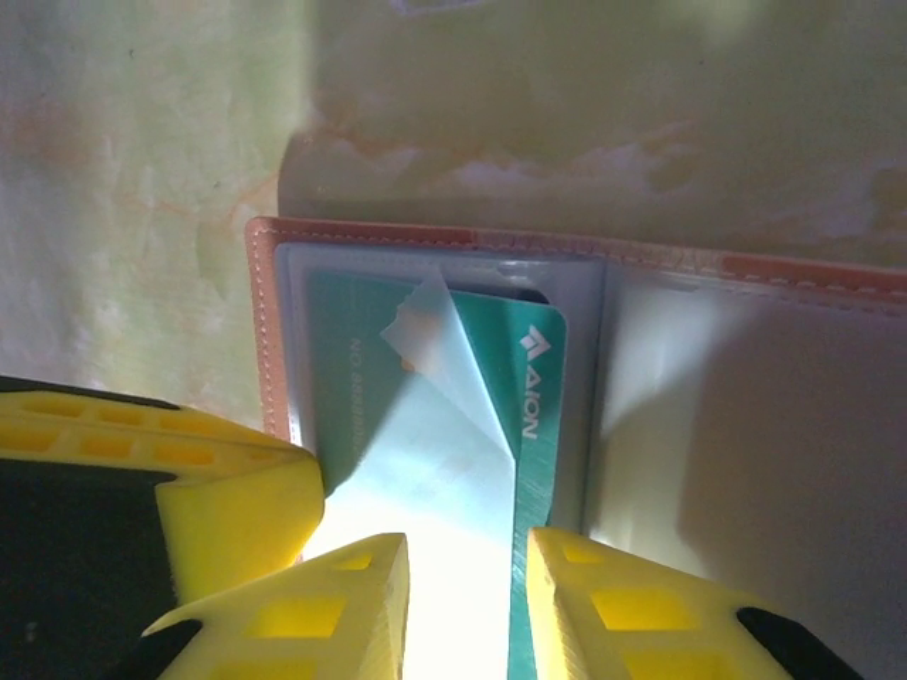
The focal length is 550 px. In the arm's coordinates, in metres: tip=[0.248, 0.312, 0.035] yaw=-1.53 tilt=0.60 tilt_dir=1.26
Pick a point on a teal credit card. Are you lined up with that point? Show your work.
Teal credit card: at (440, 454)
Going straight down, the gripper lands at: (490, 535)
Offset right in the picture ≈ -0.009 m
Offset up in the picture ≈ 0.014 m
Picture right, in the arm's axes = (cos(yaw), sin(yaw)) = (cos(-1.53), sin(-1.53)) = (0.041, -0.999)
Picture up, in the arm's axes = (-sin(yaw), cos(yaw)) = (0.999, 0.041)
Move = offset right × picture right + offset up × picture up = -0.009 × (0.041, -0.999) + 0.014 × (0.999, 0.041) = (0.014, 0.010) m
New position = tip + move = (0.248, 0.312) + (0.014, 0.010) = (0.262, 0.322) m
Length of the move = √(0.014² + 0.010²) = 0.017 m
Lined up (within 0.02 m)? 0.017 < 0.02, so yes
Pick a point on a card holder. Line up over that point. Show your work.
Card holder: at (739, 410)
Going straight down, the gripper lands at: (490, 535)
Offset right in the picture ≈ 0.037 m
Offset up in the picture ≈ 0.026 m
Picture right, in the arm's axes = (cos(yaw), sin(yaw)) = (cos(-1.53), sin(-1.53)) = (0.041, -0.999)
Picture up, in the arm's axes = (-sin(yaw), cos(yaw)) = (0.999, 0.041)
Move = offset right × picture right + offset up × picture up = 0.037 × (0.041, -0.999) + 0.026 × (0.999, 0.041) = (0.027, -0.036) m
New position = tip + move = (0.248, 0.312) + (0.027, -0.036) = (0.275, 0.276) m
Length of the move = √(0.027² + (-0.036)²) = 0.045 m
Lined up already (within 0.02 m)? 0.045 ≥ 0.02, so no
